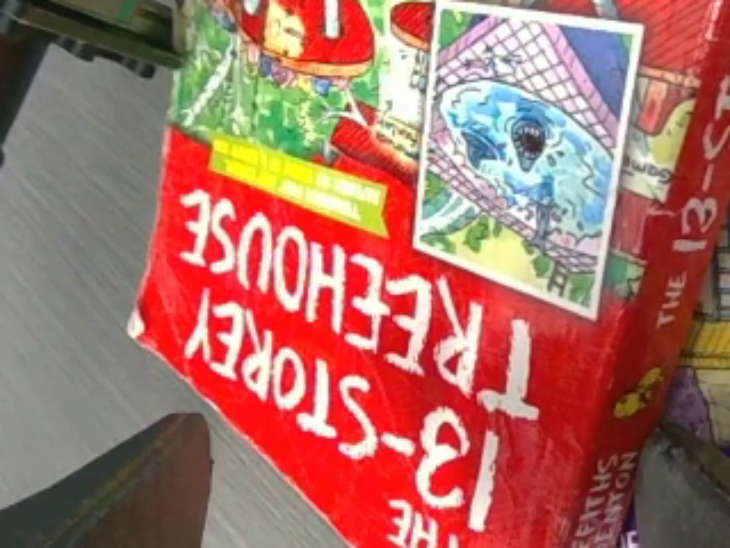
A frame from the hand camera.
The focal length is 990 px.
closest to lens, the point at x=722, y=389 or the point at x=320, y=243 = point at x=722, y=389
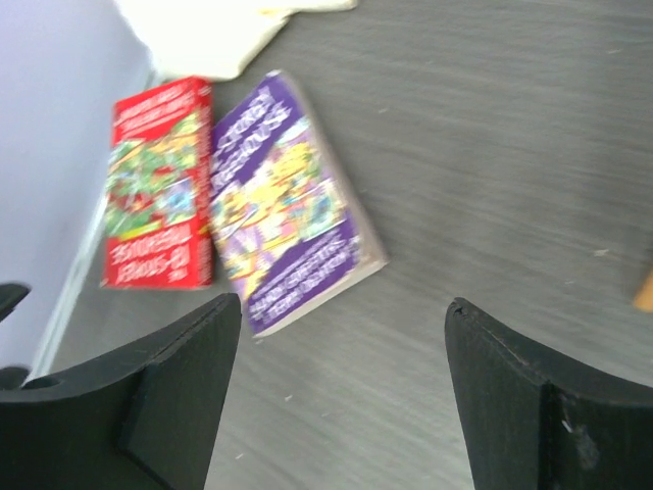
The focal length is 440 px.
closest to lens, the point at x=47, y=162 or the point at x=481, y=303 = point at x=481, y=303
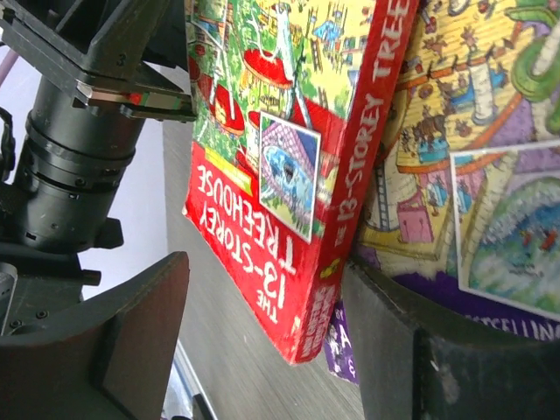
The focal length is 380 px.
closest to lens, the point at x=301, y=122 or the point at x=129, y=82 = point at x=301, y=122
